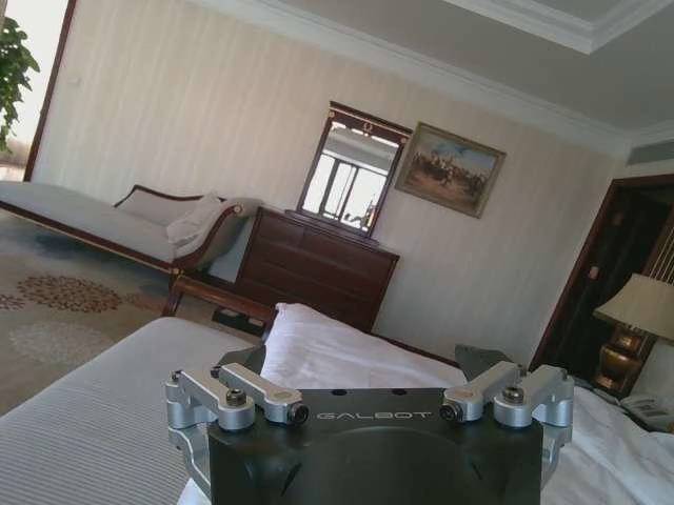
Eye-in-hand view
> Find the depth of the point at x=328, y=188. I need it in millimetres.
3628 mm
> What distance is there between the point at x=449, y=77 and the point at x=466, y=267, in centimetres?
165 cm
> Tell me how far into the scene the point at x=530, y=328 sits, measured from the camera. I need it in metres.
3.78 m
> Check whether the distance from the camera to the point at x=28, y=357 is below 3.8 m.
Yes
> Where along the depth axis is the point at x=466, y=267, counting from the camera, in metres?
3.73 m
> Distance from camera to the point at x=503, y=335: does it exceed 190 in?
No
